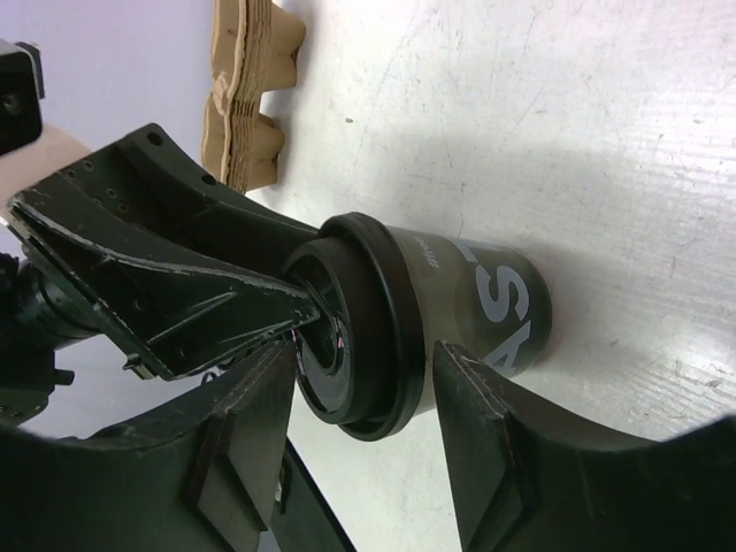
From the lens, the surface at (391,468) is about 33.1 cm away.
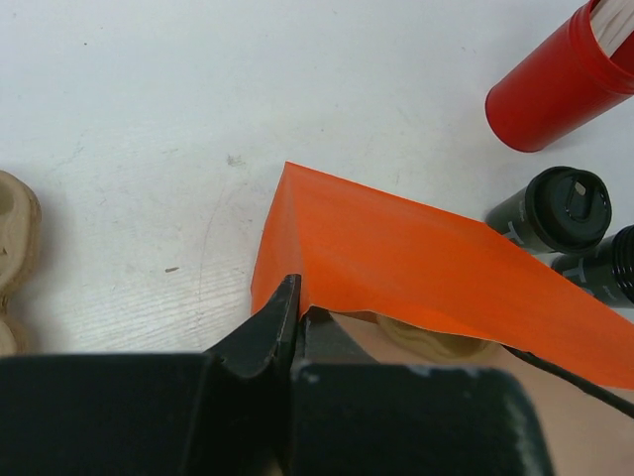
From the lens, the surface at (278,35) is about 45.9 cm away.
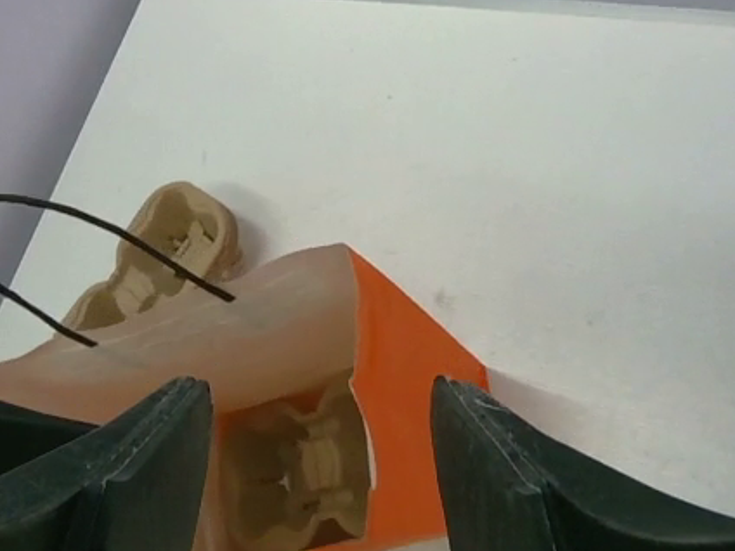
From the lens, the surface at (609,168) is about 51.4 cm away.
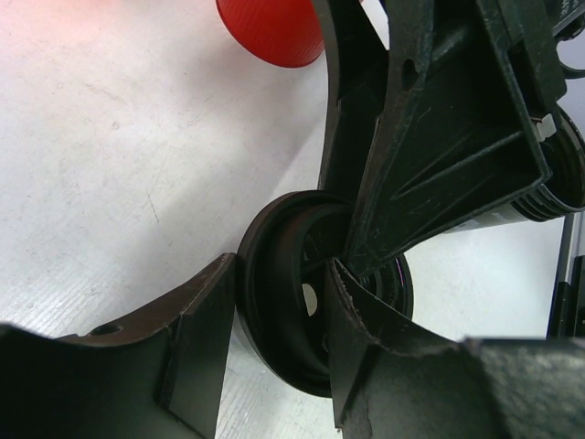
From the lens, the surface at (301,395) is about 23.5 cm away.
